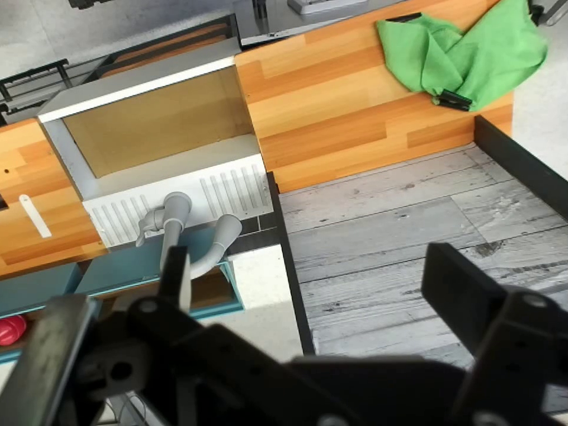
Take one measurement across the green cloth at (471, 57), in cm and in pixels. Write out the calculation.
Real size ~ 22.5 cm
Edges: (391, 71), (547, 45)
Apparent size = sqrt((547 - 391)**2 + (71 - 45)**2) = 158 px
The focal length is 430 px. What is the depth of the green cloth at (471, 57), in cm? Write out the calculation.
Distance = focal length * real size / apparent size = 430 * 22.5 / 158 = 61.2 cm
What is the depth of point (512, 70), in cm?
64.8
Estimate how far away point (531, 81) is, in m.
1.26
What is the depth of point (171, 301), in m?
0.12
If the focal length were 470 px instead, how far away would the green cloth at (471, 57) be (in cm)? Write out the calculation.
Distance = focal length * real size / apparent size = 470 * 22.5 / 158 = 66.9 cm
